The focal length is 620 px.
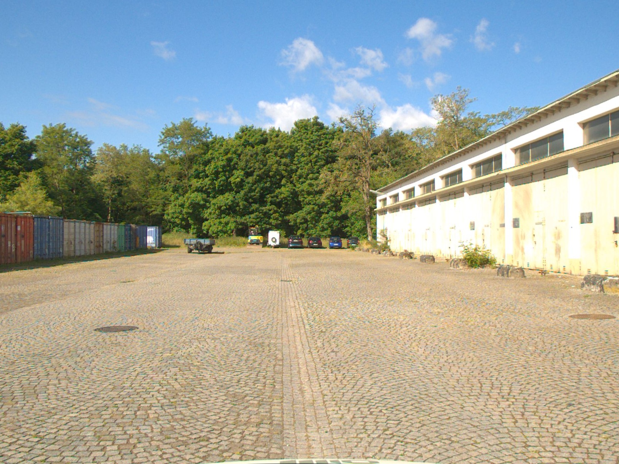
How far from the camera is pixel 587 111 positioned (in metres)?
19.9

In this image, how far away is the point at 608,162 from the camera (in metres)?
19.0

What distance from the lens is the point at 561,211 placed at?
2227 cm

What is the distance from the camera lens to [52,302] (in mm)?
16537

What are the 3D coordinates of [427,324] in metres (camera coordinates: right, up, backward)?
(2.02, -1.51, -10.80)

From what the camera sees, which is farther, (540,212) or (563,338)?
(540,212)

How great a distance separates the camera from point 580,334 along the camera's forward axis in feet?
29.9

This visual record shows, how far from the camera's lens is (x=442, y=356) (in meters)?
7.93

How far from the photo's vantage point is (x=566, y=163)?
71.8 ft

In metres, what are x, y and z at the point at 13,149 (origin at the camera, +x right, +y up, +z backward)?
(-33.44, 8.88, -69.92)

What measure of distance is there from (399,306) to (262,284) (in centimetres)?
998

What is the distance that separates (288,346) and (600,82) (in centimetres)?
1403

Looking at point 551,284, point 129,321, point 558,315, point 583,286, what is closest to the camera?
point 558,315

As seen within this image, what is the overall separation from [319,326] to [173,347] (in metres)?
3.02

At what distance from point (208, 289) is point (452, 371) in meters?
13.1

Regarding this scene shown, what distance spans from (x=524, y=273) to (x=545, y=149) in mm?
4540

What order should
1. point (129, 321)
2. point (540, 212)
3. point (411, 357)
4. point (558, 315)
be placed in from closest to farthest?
point (411, 357)
point (558, 315)
point (129, 321)
point (540, 212)

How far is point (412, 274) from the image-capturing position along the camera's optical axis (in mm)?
24363

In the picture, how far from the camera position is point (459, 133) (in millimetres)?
68627

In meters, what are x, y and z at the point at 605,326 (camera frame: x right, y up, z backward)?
(4.57, -1.39, -9.75)

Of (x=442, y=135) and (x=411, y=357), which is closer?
(x=411, y=357)

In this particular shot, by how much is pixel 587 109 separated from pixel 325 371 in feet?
53.2

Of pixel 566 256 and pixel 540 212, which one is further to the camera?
pixel 540 212
